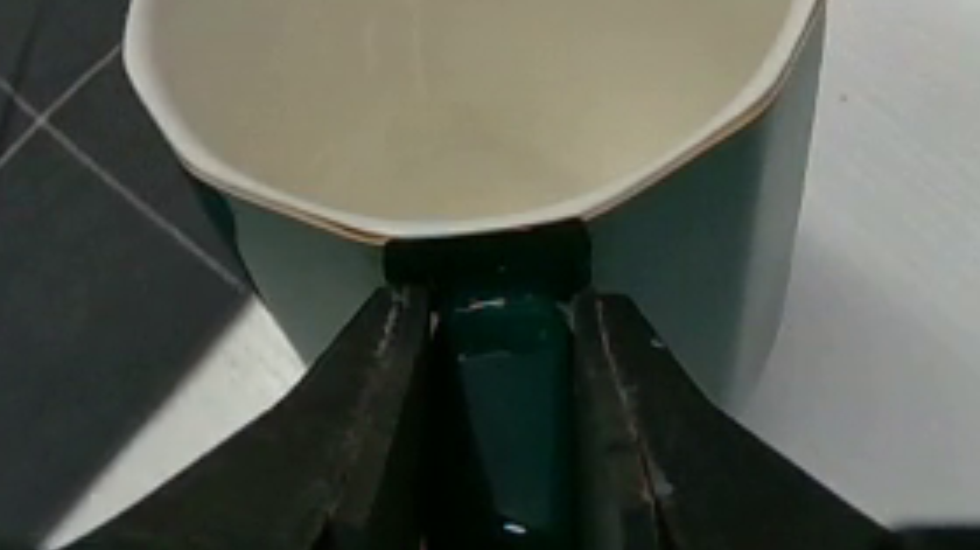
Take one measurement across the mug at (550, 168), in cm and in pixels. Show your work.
Actual size ≈ 7.0 cm
Endpoints: (275, 317), (820, 23)
Size in the image = √((820 − 275)² + (317 − 23)²) = 619 px
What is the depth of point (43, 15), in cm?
33.3
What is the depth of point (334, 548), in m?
0.078
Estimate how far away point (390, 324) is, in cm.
12.8
